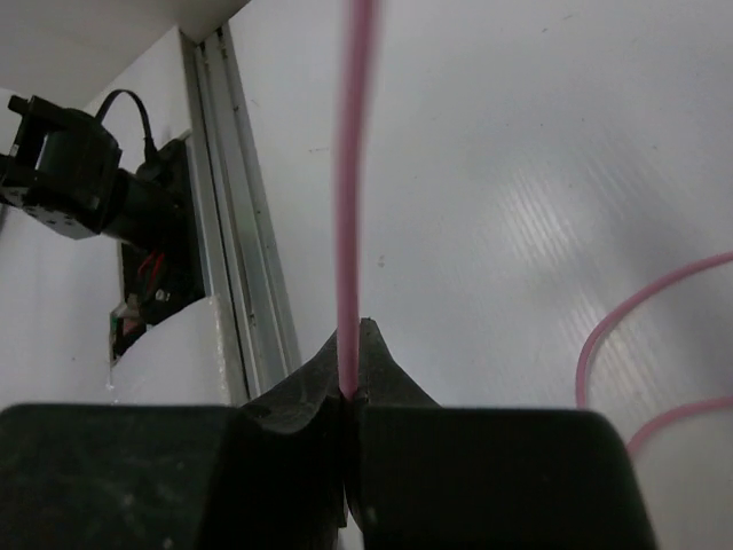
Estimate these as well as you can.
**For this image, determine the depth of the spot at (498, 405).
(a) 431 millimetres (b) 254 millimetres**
(b) 254 millimetres

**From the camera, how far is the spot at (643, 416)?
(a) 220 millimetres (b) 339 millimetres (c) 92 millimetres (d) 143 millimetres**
(a) 220 millimetres

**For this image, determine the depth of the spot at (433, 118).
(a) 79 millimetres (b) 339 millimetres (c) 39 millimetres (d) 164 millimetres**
(b) 339 millimetres

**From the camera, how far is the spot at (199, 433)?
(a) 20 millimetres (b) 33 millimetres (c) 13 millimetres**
(b) 33 millimetres

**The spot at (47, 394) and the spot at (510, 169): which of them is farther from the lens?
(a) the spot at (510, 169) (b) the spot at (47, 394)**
(b) the spot at (47, 394)

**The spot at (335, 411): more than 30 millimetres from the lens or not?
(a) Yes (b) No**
(a) Yes

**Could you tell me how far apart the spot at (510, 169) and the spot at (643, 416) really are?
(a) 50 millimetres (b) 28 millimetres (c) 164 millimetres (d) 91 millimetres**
(c) 164 millimetres

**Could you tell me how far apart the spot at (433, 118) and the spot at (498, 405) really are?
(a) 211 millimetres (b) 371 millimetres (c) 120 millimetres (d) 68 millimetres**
(a) 211 millimetres

